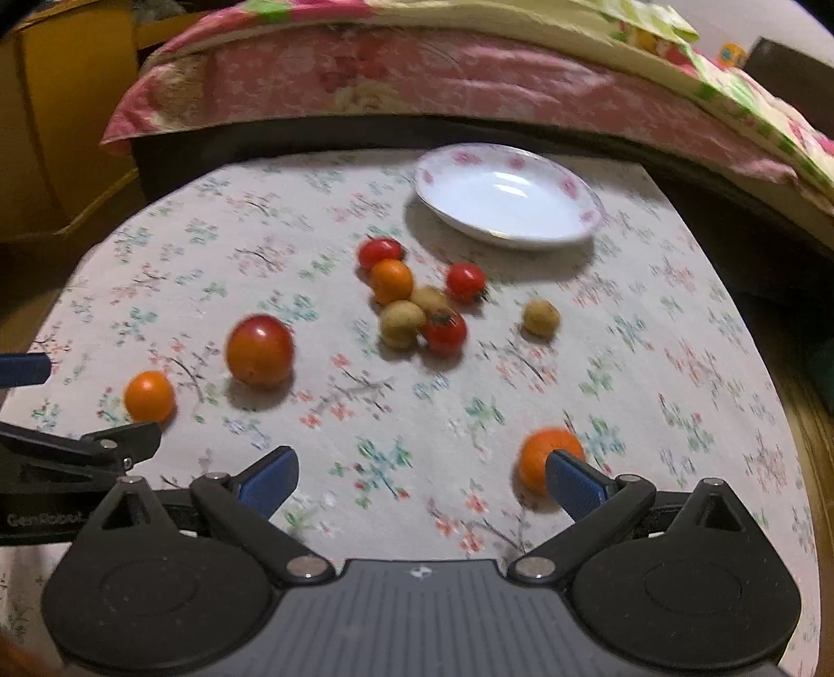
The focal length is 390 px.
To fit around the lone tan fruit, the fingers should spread 2.7 cm.
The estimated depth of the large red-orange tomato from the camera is 19.9 cm.
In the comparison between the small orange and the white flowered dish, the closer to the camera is the small orange.
